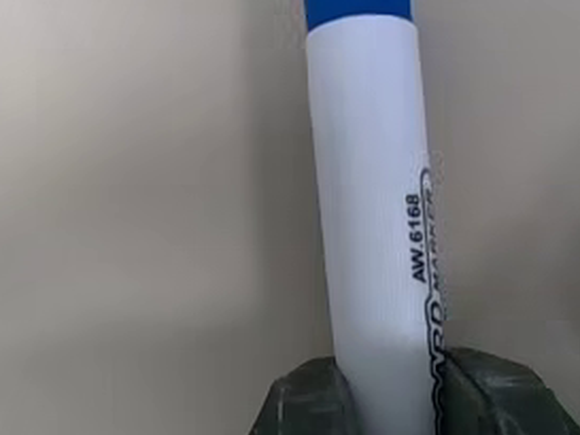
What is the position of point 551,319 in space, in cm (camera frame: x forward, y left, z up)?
(10.4, -3.3, -1.3)

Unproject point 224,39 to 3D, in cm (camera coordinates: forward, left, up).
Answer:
(10.9, 0.8, 2.2)

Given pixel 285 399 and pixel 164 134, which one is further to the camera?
pixel 164 134

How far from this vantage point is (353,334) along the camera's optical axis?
9.3 cm

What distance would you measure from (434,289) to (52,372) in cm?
4.9

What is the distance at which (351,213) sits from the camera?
9.2 cm

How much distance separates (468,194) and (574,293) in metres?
0.018

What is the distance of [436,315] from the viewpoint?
9.4 centimetres

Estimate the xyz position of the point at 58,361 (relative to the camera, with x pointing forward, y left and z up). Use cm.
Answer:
(10.6, 2.9, -1.8)

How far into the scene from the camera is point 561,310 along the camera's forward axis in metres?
0.104

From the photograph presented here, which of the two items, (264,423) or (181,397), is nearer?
(264,423)

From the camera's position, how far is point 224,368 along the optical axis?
10.5 centimetres

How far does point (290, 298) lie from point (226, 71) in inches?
1.18

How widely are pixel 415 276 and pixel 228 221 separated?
0.027 meters

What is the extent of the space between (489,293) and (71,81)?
60 mm

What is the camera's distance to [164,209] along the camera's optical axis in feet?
0.352

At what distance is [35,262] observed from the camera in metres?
0.108

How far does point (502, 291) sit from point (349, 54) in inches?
1.40

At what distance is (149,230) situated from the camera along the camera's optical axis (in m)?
0.107

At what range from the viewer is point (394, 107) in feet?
0.309
